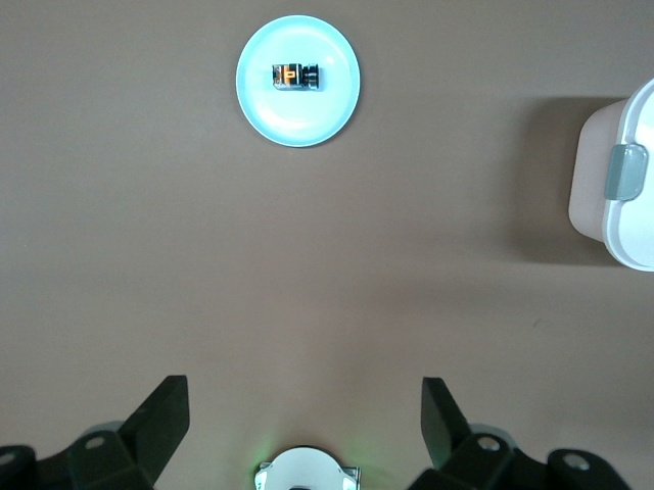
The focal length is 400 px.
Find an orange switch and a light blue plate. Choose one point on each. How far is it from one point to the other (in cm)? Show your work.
Orange switch: at (294, 75), depth ~ 56.7 cm
Light blue plate: at (271, 116), depth ~ 60.7 cm
Difference across the image ~ 6.2 cm
Depth difference = 60.7 - 56.7 = 4.0 cm
Straight-line distance = sqrt(difference across the image**2 + depth difference**2) = sqrt(6.2**2 + 4.0**2) = 7.4 cm
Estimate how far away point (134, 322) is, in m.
0.69
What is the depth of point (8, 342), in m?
0.71
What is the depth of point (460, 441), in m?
0.11
